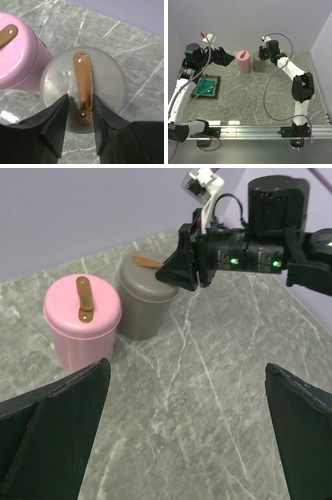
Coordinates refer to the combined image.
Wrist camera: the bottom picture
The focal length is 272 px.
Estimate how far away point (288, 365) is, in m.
0.688
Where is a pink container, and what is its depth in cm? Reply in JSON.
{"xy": [82, 324], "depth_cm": 37.9}
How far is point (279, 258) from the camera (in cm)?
35.6
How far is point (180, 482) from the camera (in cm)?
47.0
